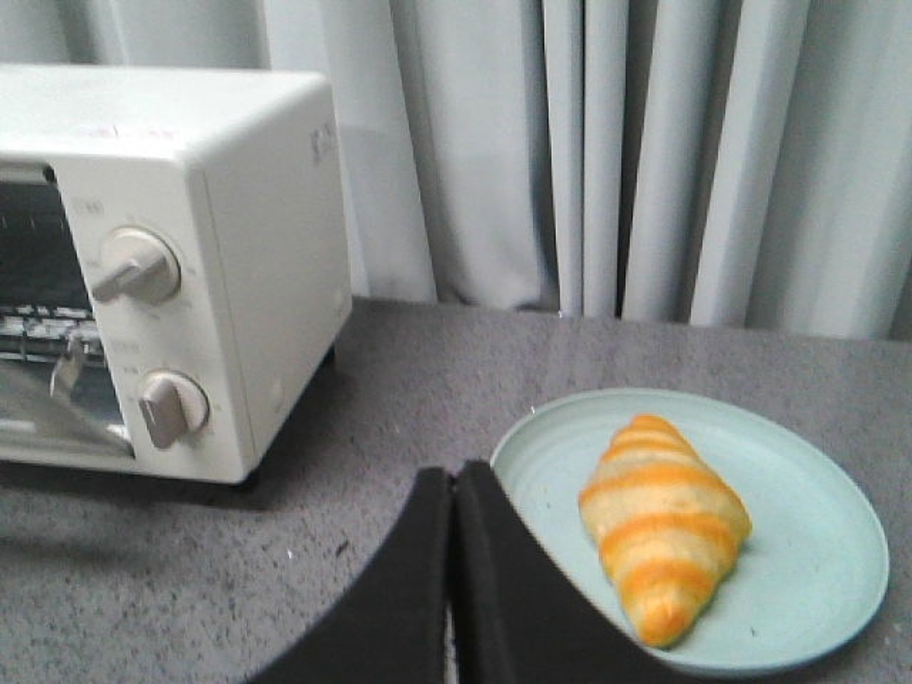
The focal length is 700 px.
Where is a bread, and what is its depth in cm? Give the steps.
Position in the image: (670, 527)
Edge pixels: (597, 468), (713, 593)
Span in pixels = √((713 - 597)² + (593 - 468)²) = 171 px
Physical span ≈ 8.1 cm
Depth = focal length × physical span / span in pixels = 700 × 8.1 / 171 = 33.2 cm
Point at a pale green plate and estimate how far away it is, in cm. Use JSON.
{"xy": [805, 584], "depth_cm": 34.8}
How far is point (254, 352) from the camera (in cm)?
38.0
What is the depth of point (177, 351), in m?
0.35
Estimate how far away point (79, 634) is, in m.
0.33
